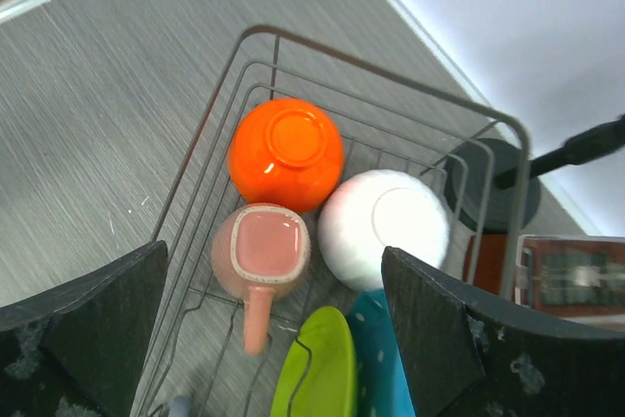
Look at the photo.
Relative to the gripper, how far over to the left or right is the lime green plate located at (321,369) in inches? right: 1.3 inches
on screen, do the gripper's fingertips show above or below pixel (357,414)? above
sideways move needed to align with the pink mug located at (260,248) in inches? left: 0.3 inches
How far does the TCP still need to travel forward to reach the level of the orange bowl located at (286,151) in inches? 5.9 inches
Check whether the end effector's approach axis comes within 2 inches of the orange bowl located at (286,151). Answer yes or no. no
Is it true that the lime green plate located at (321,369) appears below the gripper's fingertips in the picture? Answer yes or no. yes
